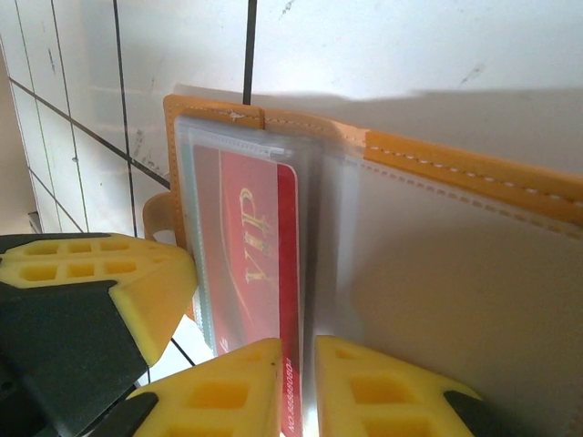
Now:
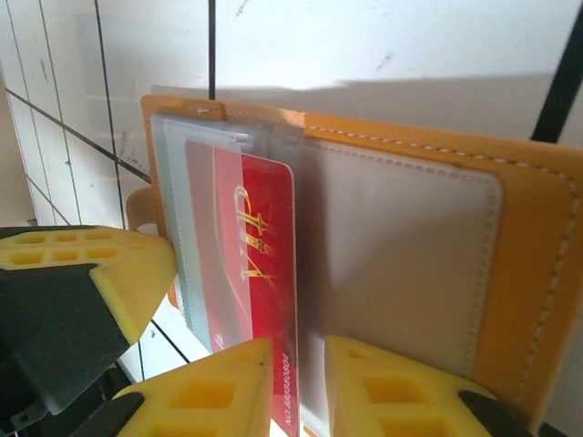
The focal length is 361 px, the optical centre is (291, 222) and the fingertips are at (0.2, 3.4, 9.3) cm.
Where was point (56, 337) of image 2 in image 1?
[71, 360]
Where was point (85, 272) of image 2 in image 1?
[104, 290]
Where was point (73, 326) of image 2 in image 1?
[89, 348]
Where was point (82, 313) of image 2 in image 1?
[99, 334]
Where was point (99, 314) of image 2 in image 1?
[118, 335]
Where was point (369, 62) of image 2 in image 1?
[451, 73]
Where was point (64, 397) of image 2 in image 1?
[77, 423]
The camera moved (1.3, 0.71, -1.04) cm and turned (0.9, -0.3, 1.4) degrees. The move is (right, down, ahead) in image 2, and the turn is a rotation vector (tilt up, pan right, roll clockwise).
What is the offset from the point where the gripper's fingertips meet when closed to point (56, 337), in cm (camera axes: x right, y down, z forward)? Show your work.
Same point in image 1: (71, 360)
Lens distortion: small
With the camera's turn undone = (71, 360) rotated by (-0.9, 0.3, -1.4) degrees = (76, 371)
Parallax in y = 371 − 337 = 34 px
Pixels from centre = 371 − 222 = 149 px
Depth = (focal length × move down − pixels from centre × move ahead) ÷ parallax = (361 × 0.71 − 149 × (-1.04)) ÷ 34 = (256.31 − (-154.96)) ÷ 34 = 411.27 ÷ 34 = 12.1 cm
Right of the camera = (x − centre x) × depth ÷ focal length = (56 − 291) × 12.1 ÷ 361 = -7.9 cm
Down from the camera = (y − centre y) × depth ÷ focal length = (337 − 222) × 12.1 ÷ 361 = 3.9 cm
Offset = (right, down, depth) − fingertips = (-7.9, 3.9, 12.1) − (0.2, 3.4, 9.3) = (-8.1, 0.5, 2.8) cm
Between the fingers? no
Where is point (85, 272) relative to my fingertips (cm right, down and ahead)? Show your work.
Same point in image 1: (104, 290)
Lens distortion: small
With the camera's turn undone = (104, 290) rotated by (-0.9, 0.3, -1.4) degrees = (108, 300)
Parallax in y = 300 − 272 = 28 px
Pixels from centre = 300 − 222 = 78 px
Depth = (focal length × move down − pixels from centre × move ahead) ÷ parallax = (361 × 0.71 − 78 × (-1.04)) ÷ 28 = (256.31 − (-81.12)) ÷ 28 = 337.43 ÷ 28 = 12.1 cm
Right of the camera = (x − centre x) × depth ÷ focal length = (85 − 291) × 12.1 ÷ 361 = -6.9 cm
Down from the camera = (y − centre y) × depth ÷ focal length = (272 − 222) × 12.1 ÷ 361 = 1.7 cm
Offset = (right, down, depth) − fingertips = (-6.9, 1.7, 12.1) − (0.2, 3.4, 9.3) = (-7.1, -1.7, 2.8) cm
Between the fingers? no
